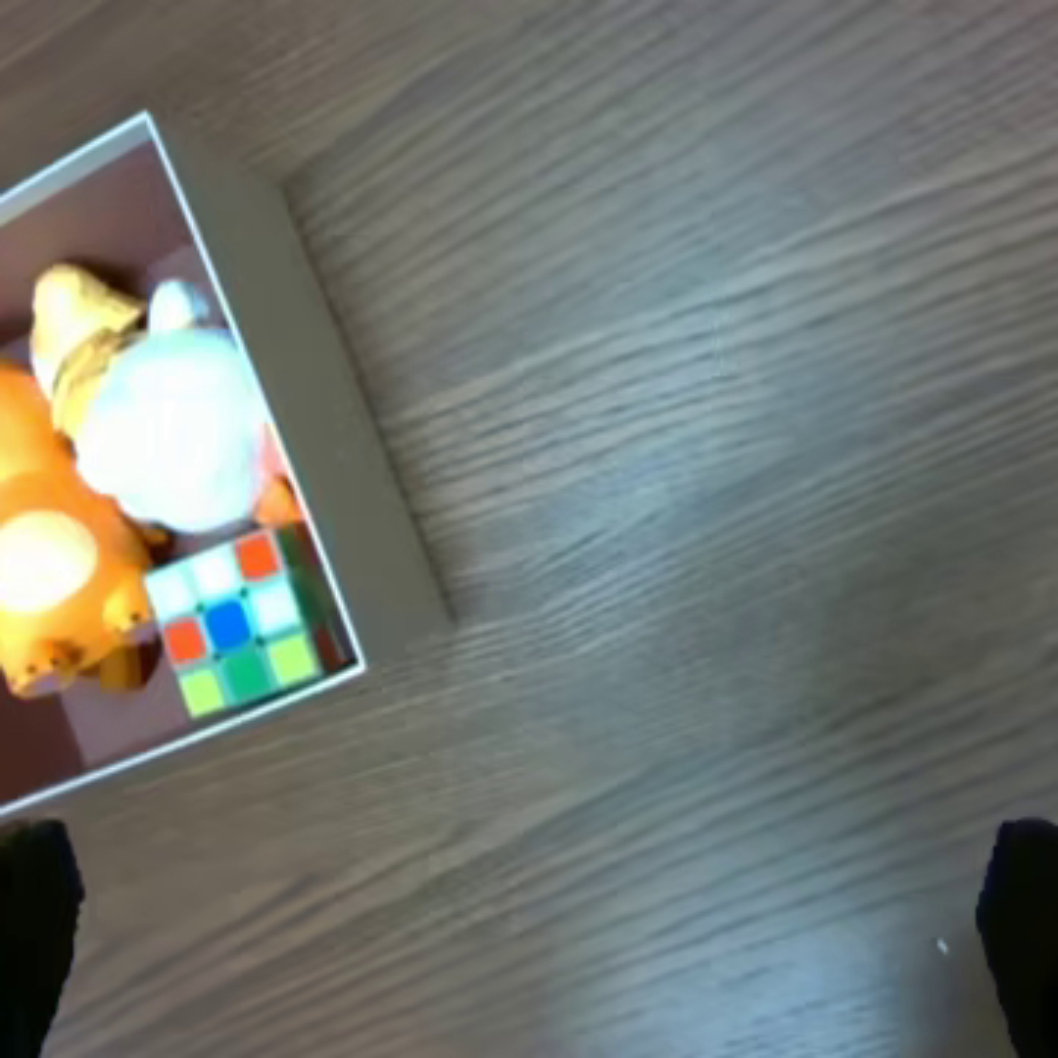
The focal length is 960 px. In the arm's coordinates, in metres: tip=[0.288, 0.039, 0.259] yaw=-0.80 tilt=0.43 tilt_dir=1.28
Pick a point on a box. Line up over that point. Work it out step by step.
Box: at (148, 210)
Spot straight below the gripper: (674, 576)
Gap right in the image ≈ -0.196 m
Gap up in the image ≈ 0.138 m
Image right, in the arm's axes = (cos(yaw), sin(yaw)) = (cos(-0.80), sin(-0.80)) = (0.697, -0.717)
Image up, in the arm's axes = (-sin(yaw), cos(yaw)) = (0.717, 0.697)
Move = gap right * image right + gap up * image up = -0.196 * (0.697, -0.717) + 0.138 * (0.717, 0.697) = (-0.038, 0.237) m
Goal = tip + move = (0.288, 0.039) + (-0.038, 0.237) = (0.250, 0.276) m
Distance to move = sqrt((-0.038)^2 + 0.237^2) = 0.240 m
Lined up already (within 0.02 m)? 0.240 >= 0.02, so no
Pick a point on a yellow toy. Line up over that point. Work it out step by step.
Yellow toy: at (42, 559)
Spot straight below the gripper: (674, 576)
Gap right in the image ≈ -0.229 m
Gap up in the image ≈ 0.005 m
Image right, in the arm's axes = (cos(yaw), sin(yaw)) = (cos(-0.80), sin(-0.80)) = (0.697, -0.717)
Image up, in the arm's axes = (-sin(yaw), cos(yaw)) = (0.717, 0.697)
Move = gap right * image right + gap up * image up = -0.229 * (0.697, -0.717) + 0.005 * (0.717, 0.697) = (-0.156, 0.168) m
Goal = tip + move = (0.288, 0.039) + (-0.156, 0.168) = (0.132, 0.207) m
Distance to move = sqrt((-0.156)^2 + 0.168^2) = 0.229 m
Lined up already (within 0.02 m)? 0.229 >= 0.02, so no
